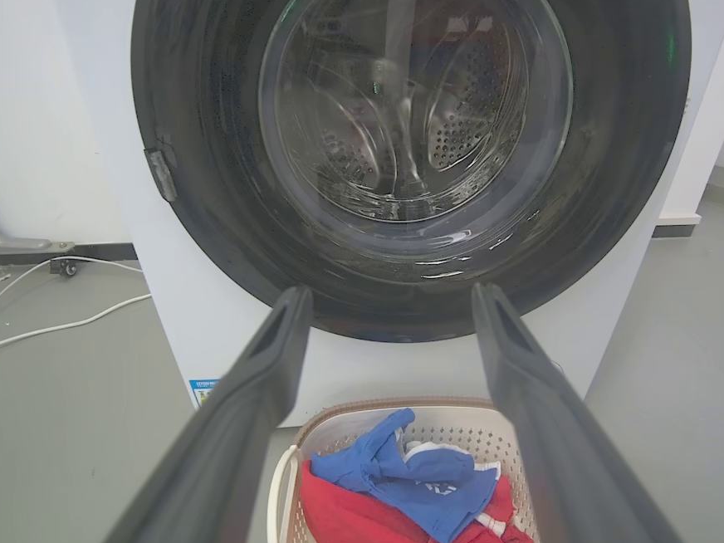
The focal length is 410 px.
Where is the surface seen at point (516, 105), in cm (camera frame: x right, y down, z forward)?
(16.3, -17.6, 41.5)

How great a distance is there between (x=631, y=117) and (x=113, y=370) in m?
0.92

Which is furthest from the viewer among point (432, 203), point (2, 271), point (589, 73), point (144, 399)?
point (2, 271)

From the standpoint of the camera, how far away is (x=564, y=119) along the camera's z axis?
38.3cm

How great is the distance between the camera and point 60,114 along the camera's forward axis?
0.94 m

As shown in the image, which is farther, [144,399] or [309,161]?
[144,399]

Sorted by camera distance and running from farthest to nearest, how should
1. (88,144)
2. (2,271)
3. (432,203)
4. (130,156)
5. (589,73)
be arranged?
(2,271) > (88,144) > (432,203) > (130,156) > (589,73)

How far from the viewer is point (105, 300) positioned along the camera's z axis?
1013mm

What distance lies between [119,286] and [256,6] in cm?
90.9

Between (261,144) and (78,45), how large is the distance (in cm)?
16.3

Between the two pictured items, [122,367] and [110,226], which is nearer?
[122,367]

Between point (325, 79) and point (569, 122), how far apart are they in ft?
0.80

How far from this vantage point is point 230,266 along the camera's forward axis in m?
0.44

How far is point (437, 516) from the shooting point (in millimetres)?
408

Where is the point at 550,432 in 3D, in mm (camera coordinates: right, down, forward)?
(28, 24, 58)

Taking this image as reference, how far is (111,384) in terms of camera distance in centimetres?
78.8

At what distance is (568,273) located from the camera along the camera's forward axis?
434 millimetres

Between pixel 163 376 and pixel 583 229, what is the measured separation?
750mm

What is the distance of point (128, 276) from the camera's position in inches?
43.07

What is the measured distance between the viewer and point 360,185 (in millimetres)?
475

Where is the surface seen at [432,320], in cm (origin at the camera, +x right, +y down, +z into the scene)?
(8.1, 5.8, 47.1)

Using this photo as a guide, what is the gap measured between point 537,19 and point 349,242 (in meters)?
0.29

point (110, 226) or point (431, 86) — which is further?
point (110, 226)
